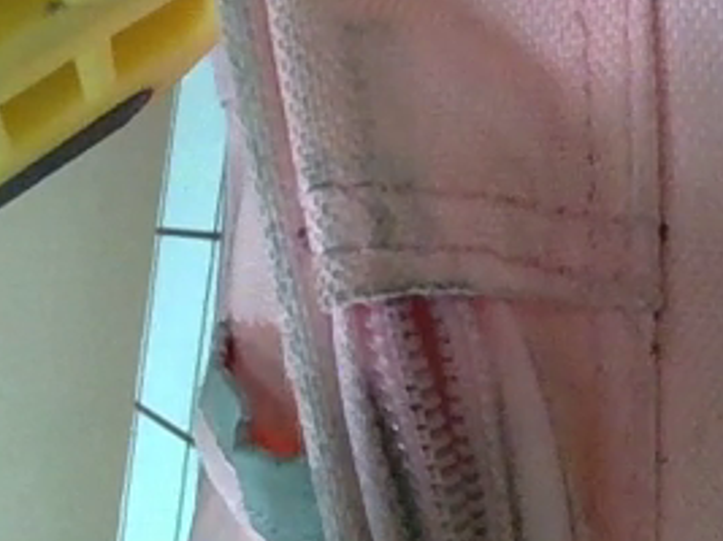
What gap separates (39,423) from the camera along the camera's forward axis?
0.677 m

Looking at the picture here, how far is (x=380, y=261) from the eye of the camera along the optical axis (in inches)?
3.48

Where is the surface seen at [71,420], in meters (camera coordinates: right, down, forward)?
(-0.176, 0.093, 0.684)

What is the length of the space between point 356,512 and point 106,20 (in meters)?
0.043

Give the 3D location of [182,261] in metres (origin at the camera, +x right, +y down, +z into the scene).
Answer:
(-0.091, -0.004, 0.579)

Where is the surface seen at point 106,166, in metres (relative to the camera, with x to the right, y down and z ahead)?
(-0.152, -0.062, 0.682)

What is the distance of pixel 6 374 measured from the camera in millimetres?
670

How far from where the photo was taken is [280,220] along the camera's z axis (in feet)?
0.291

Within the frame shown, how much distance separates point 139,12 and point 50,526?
0.647 m

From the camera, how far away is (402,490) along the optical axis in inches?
3.48

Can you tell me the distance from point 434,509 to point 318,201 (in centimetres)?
2.7

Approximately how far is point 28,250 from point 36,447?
120 mm

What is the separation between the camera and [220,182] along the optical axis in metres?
0.536

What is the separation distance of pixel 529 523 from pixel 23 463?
62.9cm

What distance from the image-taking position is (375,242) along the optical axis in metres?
0.088

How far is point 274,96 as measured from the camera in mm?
88

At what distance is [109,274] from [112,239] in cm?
2.2

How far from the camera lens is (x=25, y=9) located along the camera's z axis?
7.5 cm
